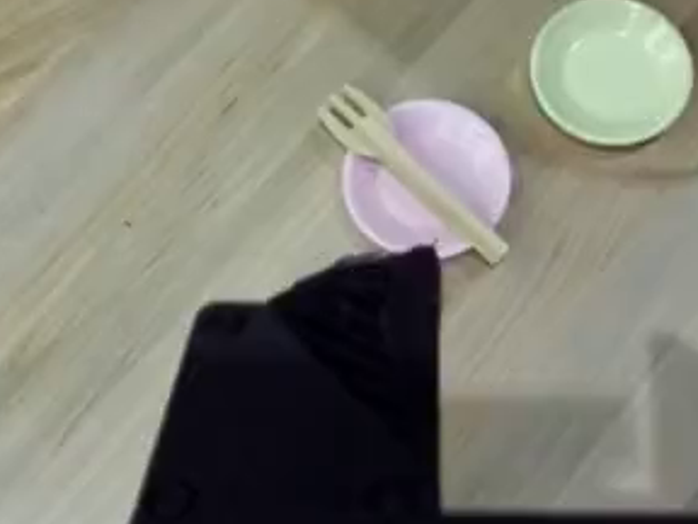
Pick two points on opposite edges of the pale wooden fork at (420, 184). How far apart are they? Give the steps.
True size ≈ 11.4 cm
Edges: (332, 96), (498, 262)
Size in pixels = √((498 − 332)² + (262 − 96)²) = 235 px
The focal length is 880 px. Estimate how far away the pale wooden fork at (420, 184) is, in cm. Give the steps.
Distance from the camera = focal length × true size / size in pixels = 880 × 11.4 / 235 = 42.7 cm
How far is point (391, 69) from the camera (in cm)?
44.2
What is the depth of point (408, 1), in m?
0.453
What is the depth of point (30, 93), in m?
0.435
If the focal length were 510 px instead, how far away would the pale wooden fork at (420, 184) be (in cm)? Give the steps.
Distance from the camera = focal length × true size / size in pixels = 510 × 11.4 / 235 = 24.7 cm
